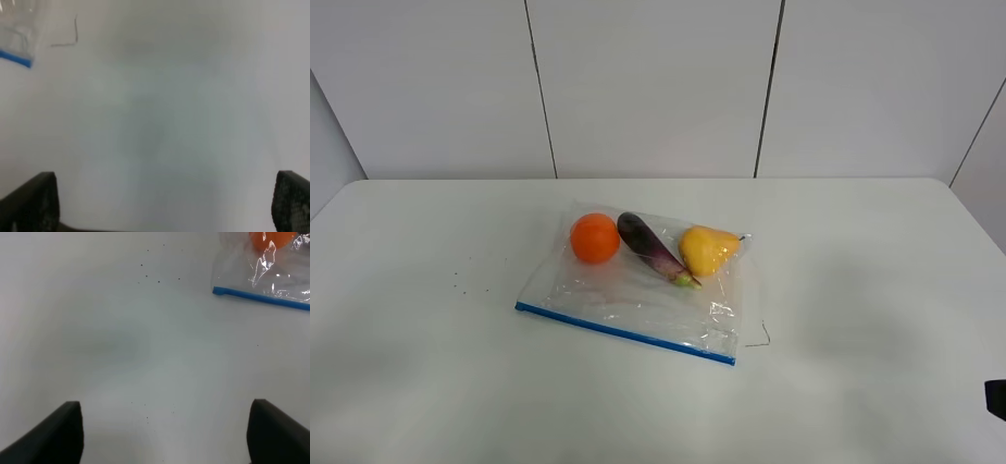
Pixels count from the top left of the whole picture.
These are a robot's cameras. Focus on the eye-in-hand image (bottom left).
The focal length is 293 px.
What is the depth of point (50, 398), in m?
0.363
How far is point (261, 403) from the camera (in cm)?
11.4
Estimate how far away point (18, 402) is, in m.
0.360
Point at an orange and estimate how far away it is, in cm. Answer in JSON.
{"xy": [271, 239], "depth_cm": 50.0}
